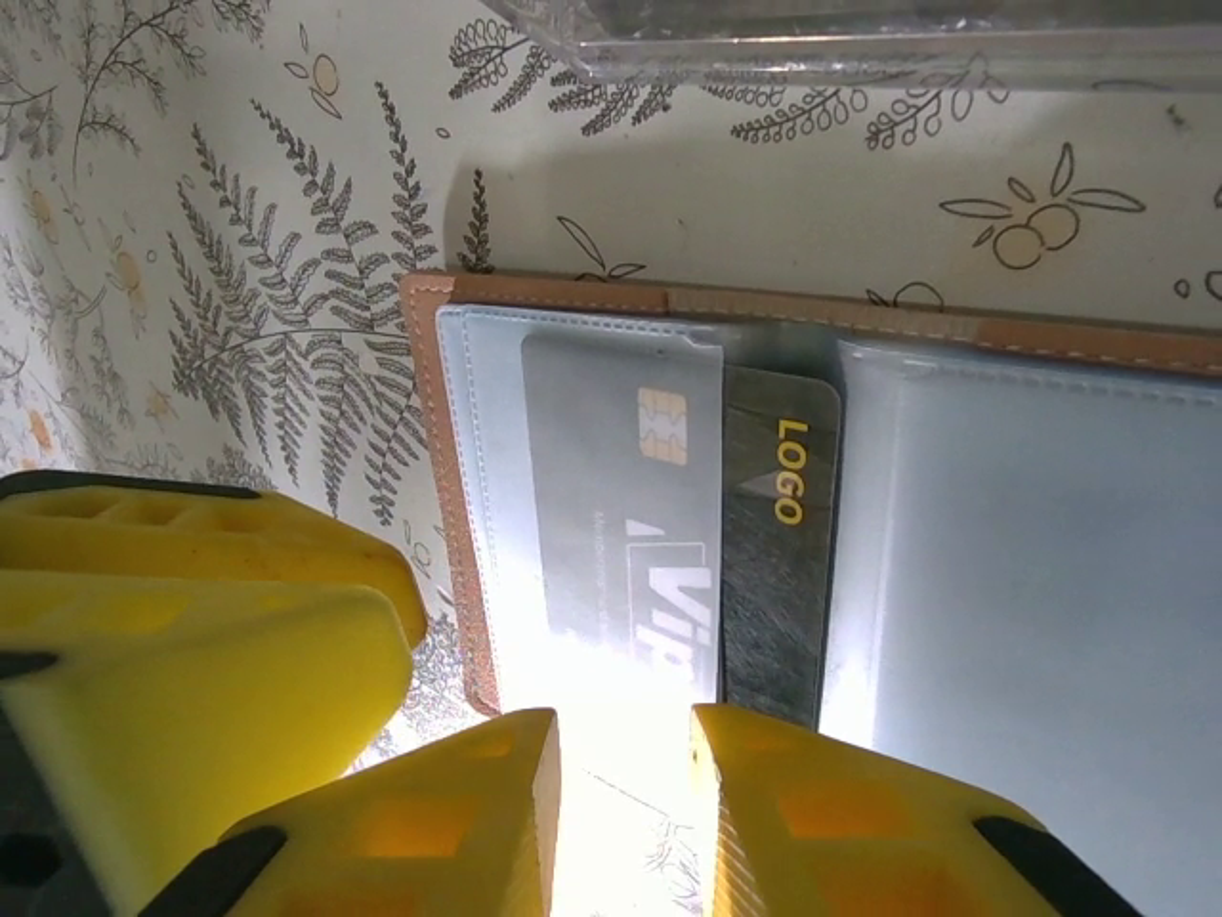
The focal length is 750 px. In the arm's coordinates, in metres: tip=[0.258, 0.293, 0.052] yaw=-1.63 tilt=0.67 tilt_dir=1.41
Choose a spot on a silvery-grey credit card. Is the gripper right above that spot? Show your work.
Silvery-grey credit card: pixel (621, 419)
Where the gripper would land: (743, 629)
Gap right in the image ≈ -0.022 m
Gap up in the image ≈ 0.031 m
Image right, in the arm's axes = (cos(yaw), sin(yaw)) = (cos(-1.63), sin(-1.63)) = (-0.059, -0.998)
Image up, in the arm's axes = (-sin(yaw), cos(yaw)) = (0.998, -0.059)
Move = gap right * image right + gap up * image up = -0.022 * (-0.059, -0.998) + 0.031 * (0.998, -0.059) = (0.032, 0.020) m
Goal = tip + move = (0.258, 0.293) + (0.032, 0.020) = (0.290, 0.313) m
Length of the move = sqrt(0.032^2 + 0.020^2) = 0.038 m
Lined up (within 0.02 m)? 0.038 >= 0.02, so no
